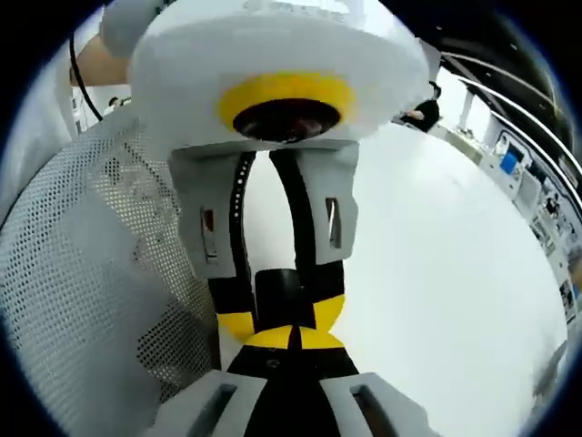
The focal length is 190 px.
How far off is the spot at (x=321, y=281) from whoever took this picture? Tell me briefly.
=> Roughly 10.3 centimetres from the viewpoint.
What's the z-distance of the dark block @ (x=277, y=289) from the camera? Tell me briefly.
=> Around 13.1 centimetres.
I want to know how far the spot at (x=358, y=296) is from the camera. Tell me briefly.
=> About 15.7 centimetres.
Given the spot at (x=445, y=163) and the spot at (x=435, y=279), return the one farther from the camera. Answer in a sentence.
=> It would be the spot at (x=445, y=163).
